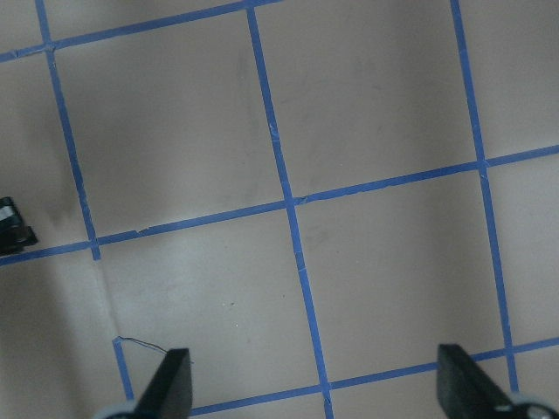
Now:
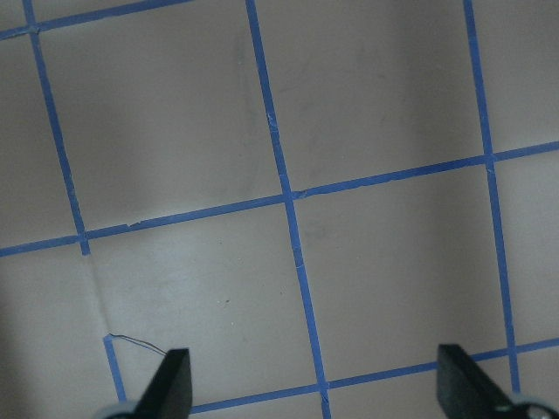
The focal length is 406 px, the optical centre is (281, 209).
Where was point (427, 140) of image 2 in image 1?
[422, 148]
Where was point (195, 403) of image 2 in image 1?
[200, 404]
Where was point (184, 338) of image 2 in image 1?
[191, 340]
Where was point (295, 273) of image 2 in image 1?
[297, 276]
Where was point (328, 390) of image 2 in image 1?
[331, 391]
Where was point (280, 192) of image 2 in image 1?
[282, 198]
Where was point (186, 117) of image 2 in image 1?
[192, 128]
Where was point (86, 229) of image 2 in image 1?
[97, 235]
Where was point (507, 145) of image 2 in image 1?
[498, 151]
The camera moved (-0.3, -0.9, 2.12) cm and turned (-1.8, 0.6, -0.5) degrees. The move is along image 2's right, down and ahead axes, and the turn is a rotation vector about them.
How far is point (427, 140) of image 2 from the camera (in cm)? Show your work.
In image 1: (422, 148)
Lens distortion: small
Without the rotation = (422, 148) rotated by (1.8, -0.6, 0.5) degrees = (419, 136)
Parallax in x = 419 − 427 = -8 px, too small to triangulate
Depth ≈ 46.9 cm
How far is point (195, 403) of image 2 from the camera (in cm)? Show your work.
In image 1: (200, 404)
Lens distortion: small
Without the rotation = (200, 404) rotated by (1.8, -0.6, 0.5) degrees = (195, 388)
Parallax in y = 388 − 403 = -15 px
Pixels from centre = 388 − 209 = 179 px
Depth = (focal length × move down − pixels from centre × move ahead) ÷ parallax = (406 × (-0.9) − 179 × 2.12) ÷ (-15) = (-365.4 − 379.48) ÷ (-15) = -744.88 ÷ (-15) = 49.7 cm
